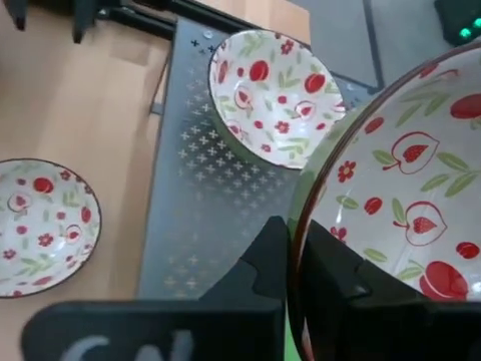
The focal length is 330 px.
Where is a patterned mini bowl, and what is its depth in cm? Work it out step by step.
Location: (17, 214)
Endpoints: (17, 159), (17, 296)
Size in pixels = 296 - 159 = 137 px
Real size: about 11.9 cm
Depth = focal length * real size / size in pixels = 330 * 11.9 / 137 = 28.7 cm
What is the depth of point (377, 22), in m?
2.314
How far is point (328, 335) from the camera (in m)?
0.069
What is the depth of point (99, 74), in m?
0.409
